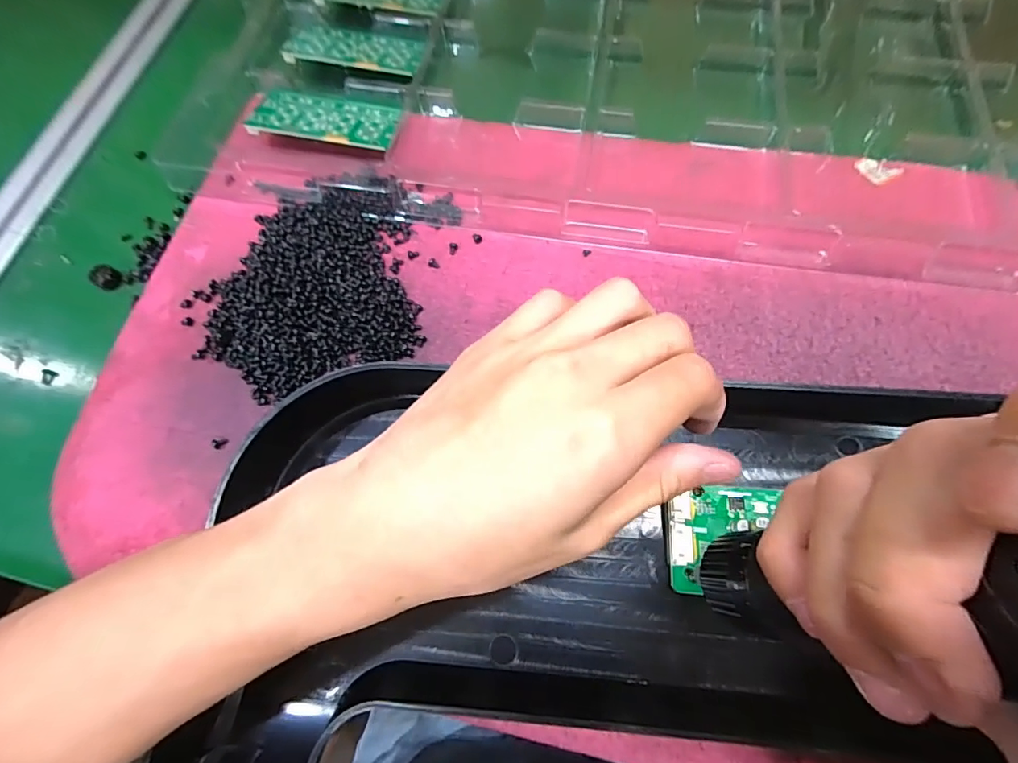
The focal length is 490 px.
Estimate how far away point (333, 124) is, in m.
0.313
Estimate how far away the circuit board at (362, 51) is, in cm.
34.5
